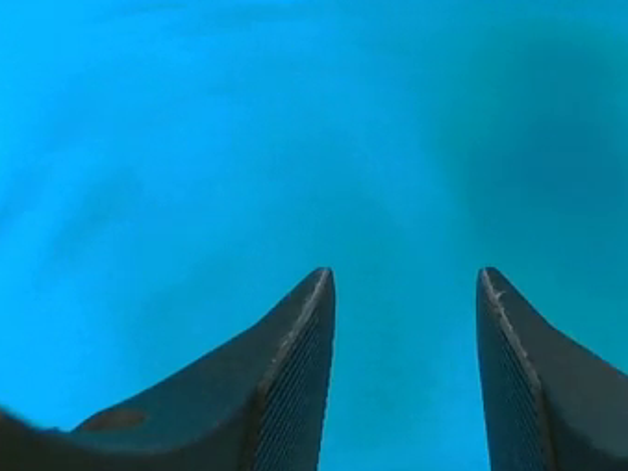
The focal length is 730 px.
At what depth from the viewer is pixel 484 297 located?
0.429 ft

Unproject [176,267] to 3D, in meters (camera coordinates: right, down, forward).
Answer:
(-0.044, 0.010, 0.247)

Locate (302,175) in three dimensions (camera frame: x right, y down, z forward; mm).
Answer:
(-3, -19, 225)

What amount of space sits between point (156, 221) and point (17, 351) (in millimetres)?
75

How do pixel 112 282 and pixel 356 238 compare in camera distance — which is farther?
pixel 112 282

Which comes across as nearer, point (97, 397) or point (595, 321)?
point (595, 321)

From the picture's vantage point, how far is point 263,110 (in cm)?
22.4

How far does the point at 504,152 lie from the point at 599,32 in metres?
0.04

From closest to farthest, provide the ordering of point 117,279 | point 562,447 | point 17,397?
point 562,447 → point 117,279 → point 17,397

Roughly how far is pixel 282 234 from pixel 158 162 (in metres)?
0.05

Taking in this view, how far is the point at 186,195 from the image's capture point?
239mm

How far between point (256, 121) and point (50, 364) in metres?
0.12

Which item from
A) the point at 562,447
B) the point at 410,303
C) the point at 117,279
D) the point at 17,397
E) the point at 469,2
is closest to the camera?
the point at 562,447

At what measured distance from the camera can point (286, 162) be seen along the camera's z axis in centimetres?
22.6

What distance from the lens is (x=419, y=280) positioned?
0.22 metres

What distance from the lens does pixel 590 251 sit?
201 millimetres

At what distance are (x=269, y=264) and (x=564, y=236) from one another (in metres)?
0.09

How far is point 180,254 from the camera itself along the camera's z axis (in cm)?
24.5

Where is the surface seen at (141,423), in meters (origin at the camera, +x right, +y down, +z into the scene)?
(-0.017, 0.018, 0.076)

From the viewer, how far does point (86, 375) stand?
0.877 feet

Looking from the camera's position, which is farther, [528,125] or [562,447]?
[528,125]

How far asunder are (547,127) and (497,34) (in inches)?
1.16

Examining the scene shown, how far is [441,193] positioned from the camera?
0.693ft
